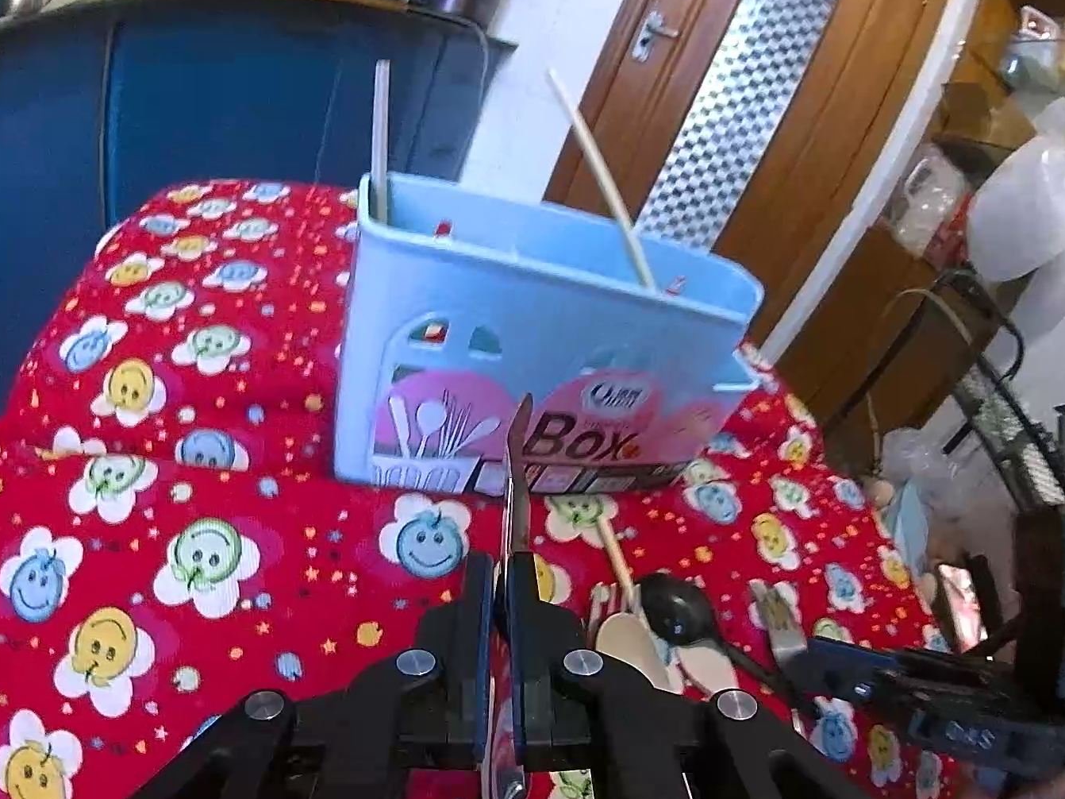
Would you mind estimating how wide the light blue basket is? No need to be exact. Tell me briefly. -> 12 cm wide.
Not the pixel distance, the real one: how far is the flower-patterned red cloth at column 147, row 548 from the light blue basket at column 521, row 301? No need to be exact. Tell me briefly. -> roughly 16 cm
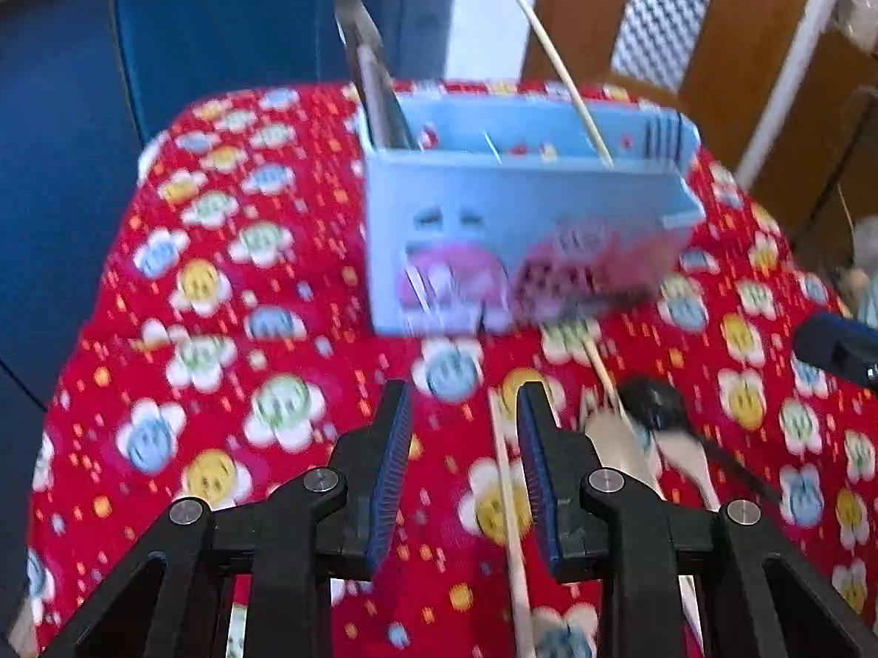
Would you mind estimating how wide the light blue utensil holder is? No need to be exact. Tell me briefly. -> 12 cm wide.
Not the pixel distance, the real one: how far is the thin pale stick at column 522, row 617 from the light blue utensil holder at column 493, row 231? No need to be exact. Tell me briefly. -> roughly 17 cm
